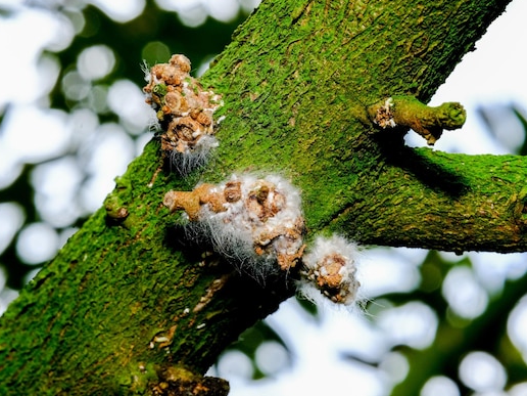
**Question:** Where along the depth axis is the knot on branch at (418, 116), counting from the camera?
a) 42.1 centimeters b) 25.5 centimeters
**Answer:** b

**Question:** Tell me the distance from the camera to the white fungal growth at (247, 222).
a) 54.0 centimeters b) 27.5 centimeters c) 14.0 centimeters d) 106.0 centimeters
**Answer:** b

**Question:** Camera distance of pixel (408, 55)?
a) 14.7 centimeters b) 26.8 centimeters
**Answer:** b

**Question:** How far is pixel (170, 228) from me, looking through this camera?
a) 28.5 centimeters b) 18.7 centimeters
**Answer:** a

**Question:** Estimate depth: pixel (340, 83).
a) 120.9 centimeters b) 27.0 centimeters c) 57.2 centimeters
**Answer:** b

